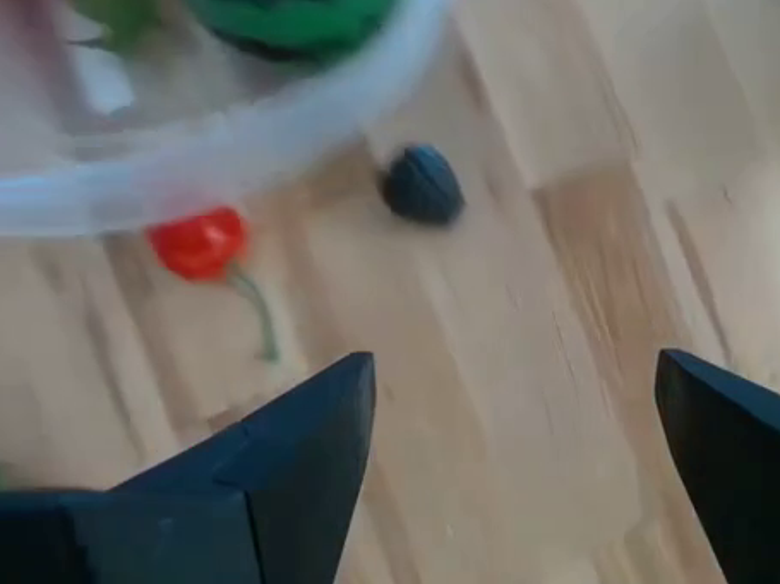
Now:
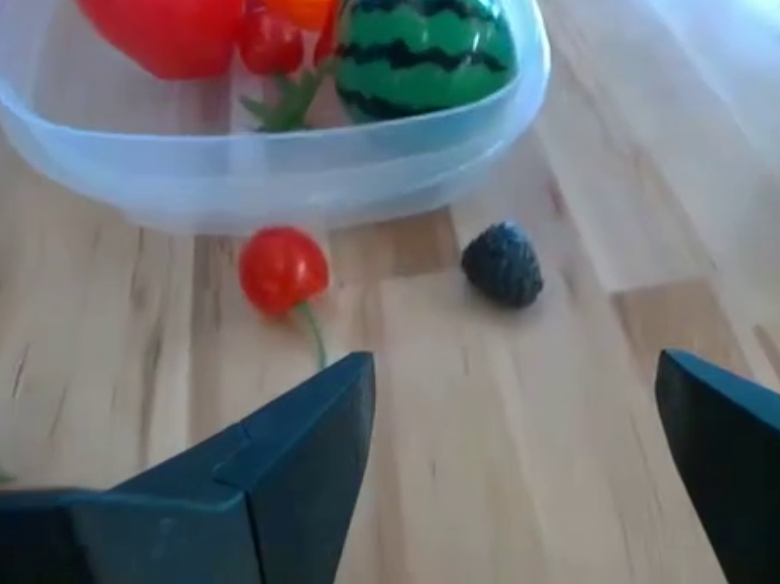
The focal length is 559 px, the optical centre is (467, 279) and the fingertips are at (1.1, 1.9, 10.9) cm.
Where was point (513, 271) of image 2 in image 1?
[432, 197]
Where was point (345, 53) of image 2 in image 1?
out of view
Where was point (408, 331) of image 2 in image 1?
[340, 267]
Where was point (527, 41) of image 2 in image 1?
out of view
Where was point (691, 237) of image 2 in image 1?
[612, 104]
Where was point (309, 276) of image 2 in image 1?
[229, 241]
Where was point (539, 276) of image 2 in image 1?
[458, 193]
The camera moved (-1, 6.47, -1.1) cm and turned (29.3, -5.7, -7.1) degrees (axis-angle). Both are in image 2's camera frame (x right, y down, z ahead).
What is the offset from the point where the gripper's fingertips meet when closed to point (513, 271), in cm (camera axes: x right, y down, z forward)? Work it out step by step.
In image 1: (432, 197)
Lens distortion: small
Without the rotation = (432, 197) rotated by (-29.3, 5.7, 7.1) degrees = (481, 492)
Disparity in y = 492 - 271 = 221 px
Pixels from centre = 492 - 279 = 213 px
Depth = (focal length · move down - pixels from centre · move ahead) / disparity = (559 · 6.47 - 213 · (-1.1)) / 221 = (3616.73 - (-234.3)) / 221 = 3851.03 / 221 = 17.4 cm
Right of the camera = (x - centre x) · depth / focal length = (513 - 467) · 17.4 / 559 = 1.4 cm
Down from the camera = (y - centre y) · depth / focal length = (271 - 279) · 17.4 / 559 = -0.2 cm
From the fingertips = (right, down, depth) - fingertips = (1.4, -0.2, 17.4) - (1.1, 1.9, 10.9) = (0.3, -2.1, 6.5) cm
Between the fingers? no
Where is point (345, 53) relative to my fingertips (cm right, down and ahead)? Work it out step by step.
In image 1: out of view, so can't triangulate
Estimated depth ≈ 17.0 cm
Right of the camera = (x - centre x) · depth / focal length = (345 - 467) · 17.0 / 559 = -3.7 cm
Down from the camera = (y - centre y) · depth / focal length = (53 - 279) · 17.0 / 559 = -6.9 cm
From the fingertips = (right, down, depth) - fingertips = (-3.7, -6.9, 17.0) - (1.1, 1.9, 10.9) = (-4.8, -8.8, 6.1) cm
Between the fingers? no
